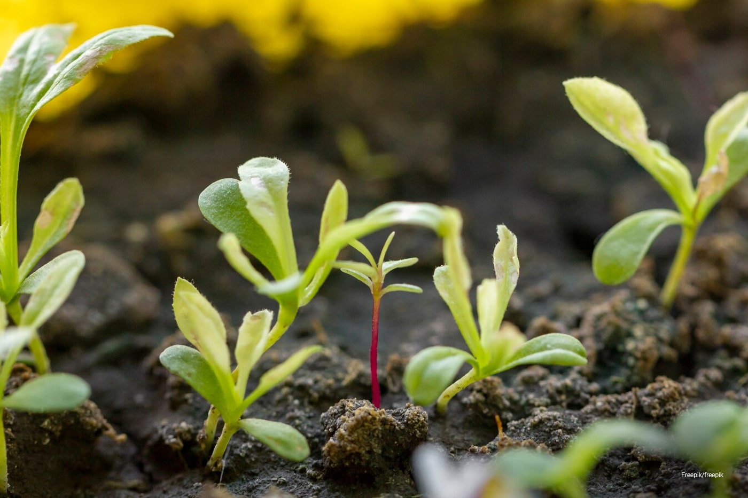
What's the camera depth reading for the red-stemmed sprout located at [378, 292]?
18.7cm

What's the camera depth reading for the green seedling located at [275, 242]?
17.6cm

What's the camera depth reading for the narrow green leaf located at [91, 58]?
18.8cm

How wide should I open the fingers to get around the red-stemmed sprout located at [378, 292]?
1.7cm

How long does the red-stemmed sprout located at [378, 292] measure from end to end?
3.1cm

